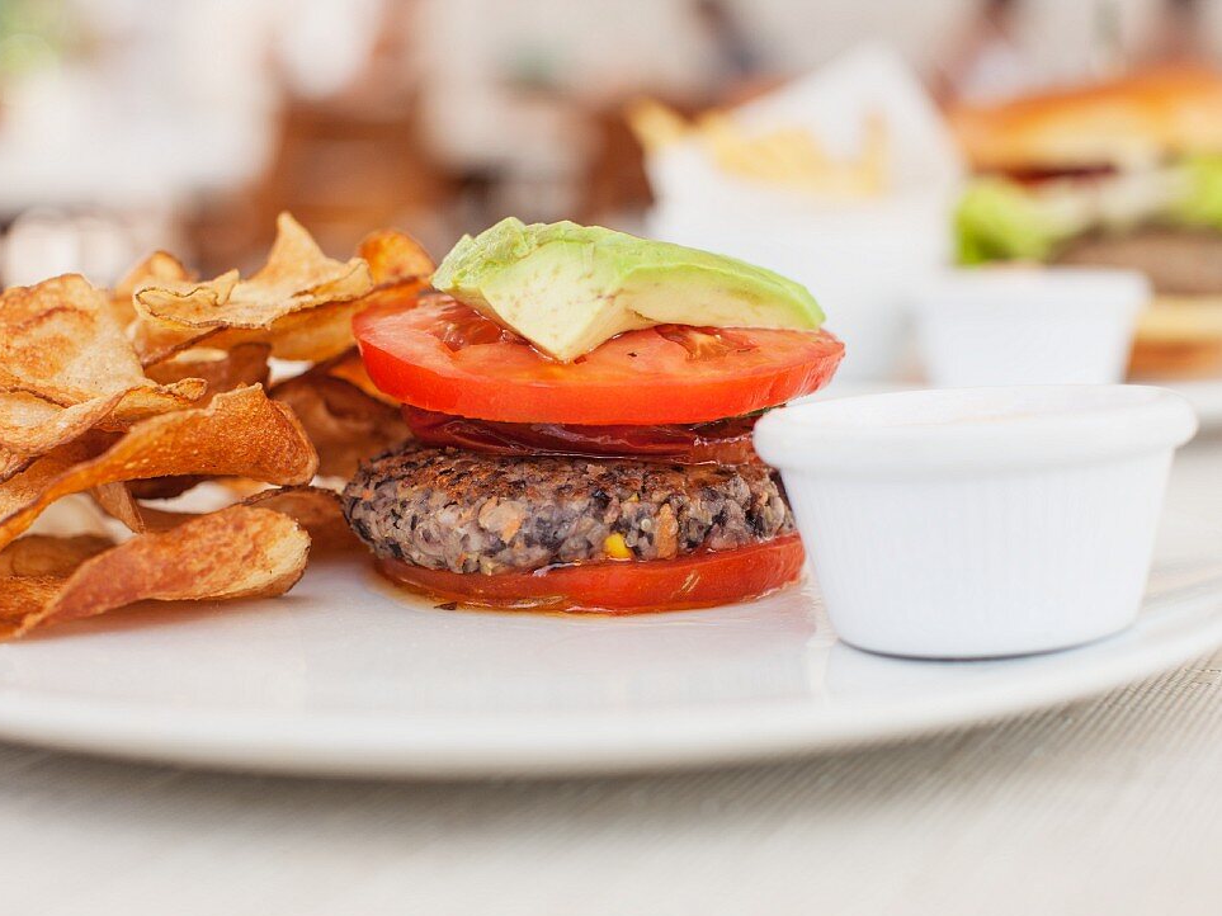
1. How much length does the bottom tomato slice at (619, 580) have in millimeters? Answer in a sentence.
Measured along its longest side, the bottom tomato slice at (619, 580) is about 77 millimeters.
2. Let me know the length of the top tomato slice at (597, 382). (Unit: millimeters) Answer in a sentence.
Lengthwise, the top tomato slice at (597, 382) comes in at around 84 millimeters.
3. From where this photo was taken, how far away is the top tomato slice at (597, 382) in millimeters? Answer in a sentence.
The depth of the top tomato slice at (597, 382) is 404 millimeters.
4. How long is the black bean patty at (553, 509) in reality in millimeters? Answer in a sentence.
Based on the photo, the length of the black bean patty at (553, 509) is estimated at 82 millimeters.
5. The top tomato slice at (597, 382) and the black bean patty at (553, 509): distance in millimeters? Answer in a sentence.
The Euclidean distance from the top tomato slice at (597, 382) to the black bean patty at (553, 509) measures 25 millimeters.
